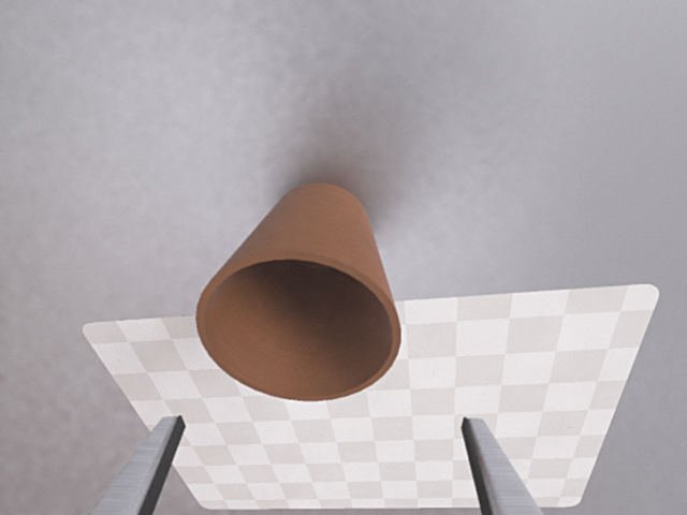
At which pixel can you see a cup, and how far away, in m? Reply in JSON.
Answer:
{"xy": [304, 304], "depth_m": 0.199}

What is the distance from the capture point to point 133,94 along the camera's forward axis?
17.6 cm

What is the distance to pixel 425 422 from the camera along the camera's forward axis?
0.972ft

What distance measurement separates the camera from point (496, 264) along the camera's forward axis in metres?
0.215

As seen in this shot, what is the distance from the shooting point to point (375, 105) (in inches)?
6.81

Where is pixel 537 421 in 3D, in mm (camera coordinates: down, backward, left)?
(119, -288, -141)

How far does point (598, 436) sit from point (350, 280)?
23.9 centimetres

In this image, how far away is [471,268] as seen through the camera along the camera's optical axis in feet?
0.715

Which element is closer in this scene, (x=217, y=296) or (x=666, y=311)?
(x=217, y=296)

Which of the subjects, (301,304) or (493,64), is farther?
(301,304)

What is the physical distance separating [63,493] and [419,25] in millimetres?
504

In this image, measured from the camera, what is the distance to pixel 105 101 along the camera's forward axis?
7.02 inches

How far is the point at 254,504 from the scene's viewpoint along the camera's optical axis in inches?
15.11

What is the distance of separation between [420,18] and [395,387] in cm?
22.0

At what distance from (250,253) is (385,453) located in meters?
0.260

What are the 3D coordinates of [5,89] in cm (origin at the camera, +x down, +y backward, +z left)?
(-7.5, -17.8, 15.1)

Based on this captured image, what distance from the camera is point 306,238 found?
0.435ft

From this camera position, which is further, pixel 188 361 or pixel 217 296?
pixel 188 361
